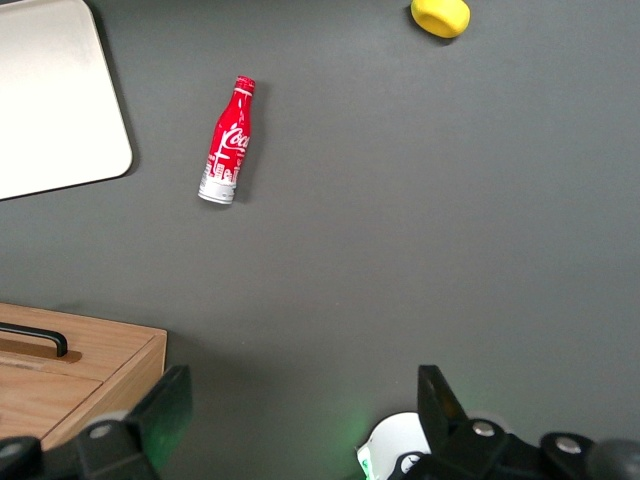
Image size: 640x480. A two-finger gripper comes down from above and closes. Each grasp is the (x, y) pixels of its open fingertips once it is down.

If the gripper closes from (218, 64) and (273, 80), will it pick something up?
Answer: No

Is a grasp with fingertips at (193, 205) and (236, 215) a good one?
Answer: No

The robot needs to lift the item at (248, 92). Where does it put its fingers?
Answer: [[210, 134], [254, 148]]

